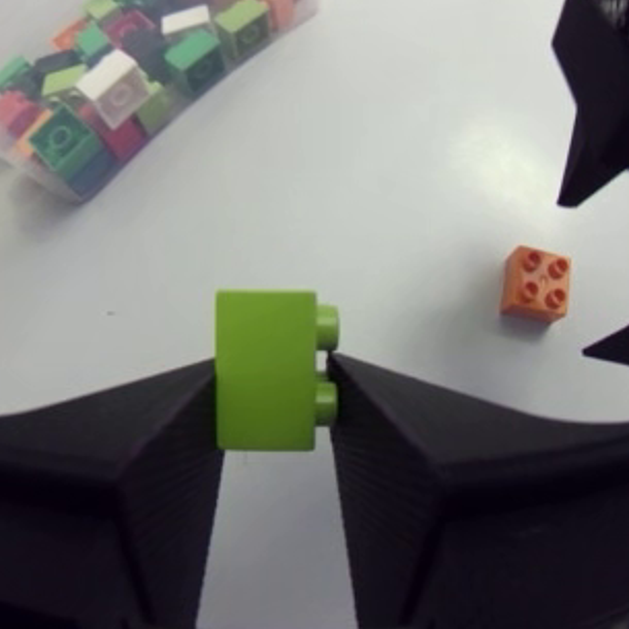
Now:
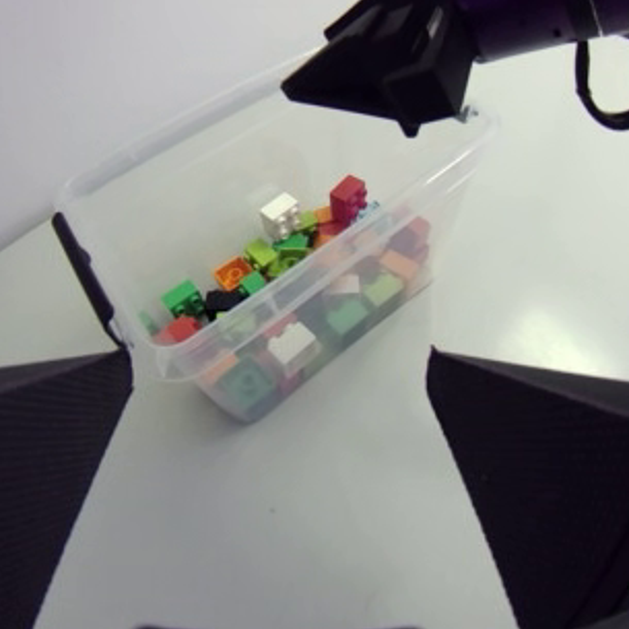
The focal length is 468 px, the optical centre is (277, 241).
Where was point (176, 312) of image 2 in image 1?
[2, 90]
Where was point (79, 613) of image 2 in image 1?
out of view
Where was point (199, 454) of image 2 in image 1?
[28, 254]
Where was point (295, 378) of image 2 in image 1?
[128, 131]
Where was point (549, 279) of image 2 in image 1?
[473, 13]
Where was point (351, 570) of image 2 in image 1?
hidden
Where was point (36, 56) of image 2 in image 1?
out of view
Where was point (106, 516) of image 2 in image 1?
out of view
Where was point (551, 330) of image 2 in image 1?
[480, 66]
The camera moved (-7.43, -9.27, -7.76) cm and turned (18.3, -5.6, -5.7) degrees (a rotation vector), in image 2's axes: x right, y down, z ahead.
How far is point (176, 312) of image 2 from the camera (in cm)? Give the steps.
Same point in image 1: (2, 90)
Lens distortion: too large to triangulate
Estimated depth ≈ 41.1 cm
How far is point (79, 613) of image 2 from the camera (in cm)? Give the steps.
Same point in image 1: out of view, so can't triangulate
Estimated depth ≈ 26.0 cm
